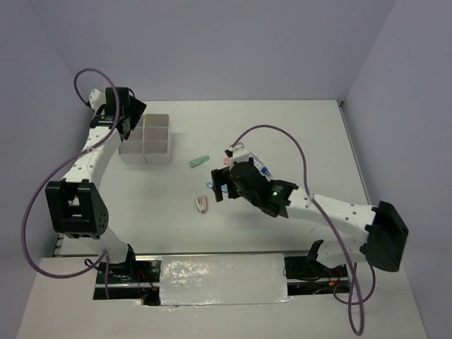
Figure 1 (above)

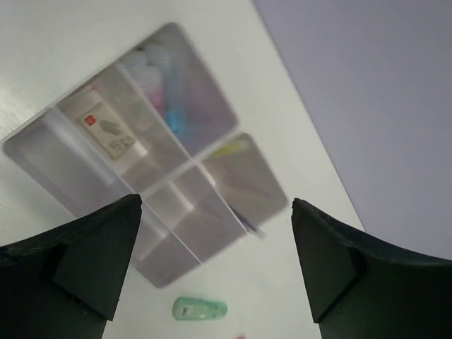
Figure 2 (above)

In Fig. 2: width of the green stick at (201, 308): 0.031 m
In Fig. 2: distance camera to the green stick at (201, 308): 0.374 m
